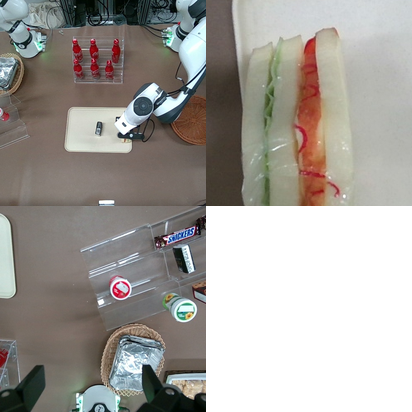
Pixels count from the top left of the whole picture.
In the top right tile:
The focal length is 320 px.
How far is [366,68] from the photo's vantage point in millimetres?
221

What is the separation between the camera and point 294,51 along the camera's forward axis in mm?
142

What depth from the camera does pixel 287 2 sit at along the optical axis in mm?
214

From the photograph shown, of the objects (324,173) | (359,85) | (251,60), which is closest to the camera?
(324,173)

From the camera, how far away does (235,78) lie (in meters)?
0.226

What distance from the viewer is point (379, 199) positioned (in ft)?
0.782

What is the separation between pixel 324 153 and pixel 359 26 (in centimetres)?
12.2

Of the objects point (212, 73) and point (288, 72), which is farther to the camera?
point (212, 73)

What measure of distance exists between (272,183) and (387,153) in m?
0.134

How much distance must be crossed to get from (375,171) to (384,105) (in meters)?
0.051

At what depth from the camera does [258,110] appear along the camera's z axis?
135 mm

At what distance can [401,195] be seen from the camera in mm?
238

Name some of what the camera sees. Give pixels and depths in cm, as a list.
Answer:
- sandwich [297, 170]: 11.9 cm

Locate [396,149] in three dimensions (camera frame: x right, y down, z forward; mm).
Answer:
(65, 34, 232)

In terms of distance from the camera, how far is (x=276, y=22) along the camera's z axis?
8.51 inches

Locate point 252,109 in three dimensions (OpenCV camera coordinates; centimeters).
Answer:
(-2.3, 0.3, 13.6)

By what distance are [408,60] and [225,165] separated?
14.9 cm

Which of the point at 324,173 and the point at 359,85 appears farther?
the point at 359,85
